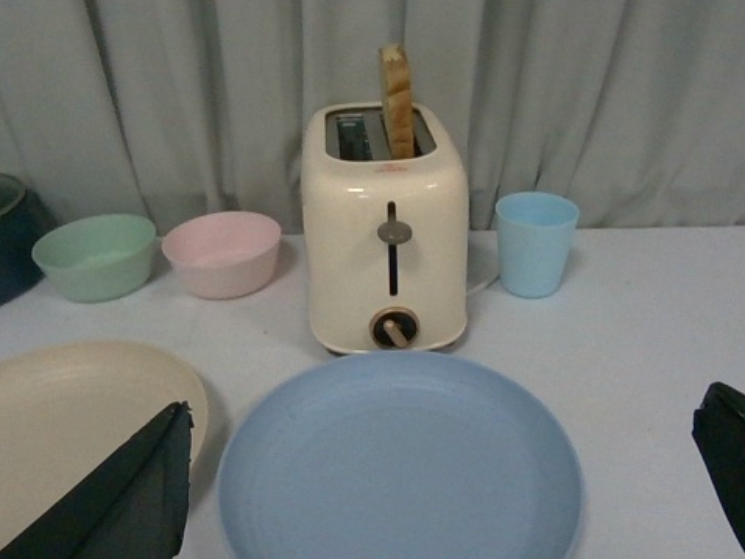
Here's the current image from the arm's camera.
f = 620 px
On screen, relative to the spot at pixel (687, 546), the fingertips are higher.
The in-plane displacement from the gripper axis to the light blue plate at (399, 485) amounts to 1.1 cm right and 25.0 cm down.
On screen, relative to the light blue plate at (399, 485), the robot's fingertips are higher.
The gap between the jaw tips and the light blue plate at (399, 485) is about 32.0 cm.
